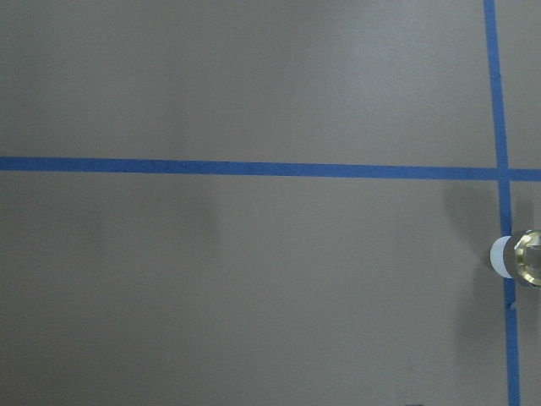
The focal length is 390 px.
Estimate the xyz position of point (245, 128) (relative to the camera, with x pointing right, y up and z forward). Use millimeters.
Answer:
(-19, 59, 303)

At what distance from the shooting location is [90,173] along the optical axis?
0.289m

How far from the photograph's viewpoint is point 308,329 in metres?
0.294

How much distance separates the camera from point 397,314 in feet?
0.987

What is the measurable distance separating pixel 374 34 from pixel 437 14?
5.8 centimetres

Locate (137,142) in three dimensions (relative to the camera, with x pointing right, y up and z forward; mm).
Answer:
(-100, 47, 295)

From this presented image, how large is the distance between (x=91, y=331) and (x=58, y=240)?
6.9cm

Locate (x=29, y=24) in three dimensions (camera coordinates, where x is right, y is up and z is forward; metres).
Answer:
(-0.183, 0.137, 0.295)

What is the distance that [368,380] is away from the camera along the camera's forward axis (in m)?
0.294

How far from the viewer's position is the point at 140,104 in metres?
0.297

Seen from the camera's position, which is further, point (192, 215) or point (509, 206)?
point (509, 206)

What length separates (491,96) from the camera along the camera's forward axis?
0.324 m

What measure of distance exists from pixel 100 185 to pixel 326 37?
0.211 meters

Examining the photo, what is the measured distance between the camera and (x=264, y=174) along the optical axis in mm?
301

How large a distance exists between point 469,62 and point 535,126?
7.7cm

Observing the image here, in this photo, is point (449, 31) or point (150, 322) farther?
point (449, 31)

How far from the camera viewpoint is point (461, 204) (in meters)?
0.313

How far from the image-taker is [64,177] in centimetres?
28.8

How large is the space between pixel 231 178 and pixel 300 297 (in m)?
0.104

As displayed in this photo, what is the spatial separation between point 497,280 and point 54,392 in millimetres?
341

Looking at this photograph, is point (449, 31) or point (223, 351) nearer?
point (223, 351)
